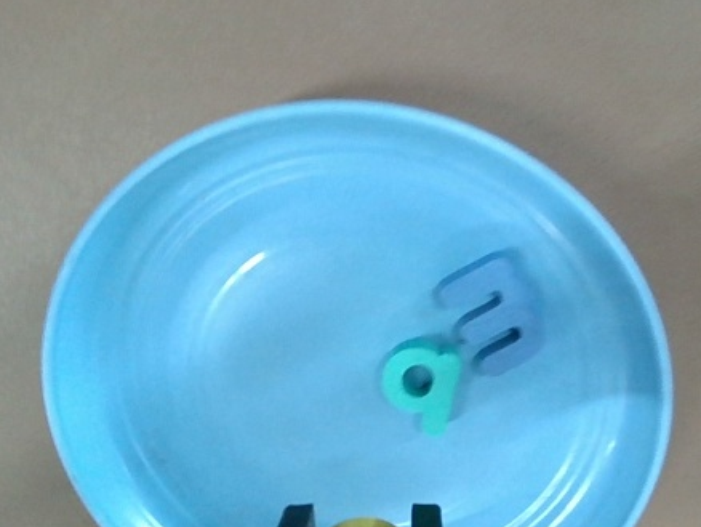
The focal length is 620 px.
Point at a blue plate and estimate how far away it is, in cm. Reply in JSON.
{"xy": [173, 442], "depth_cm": 22.1}
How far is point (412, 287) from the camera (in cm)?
19.9
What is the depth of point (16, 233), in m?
0.206
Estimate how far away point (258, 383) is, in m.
0.215
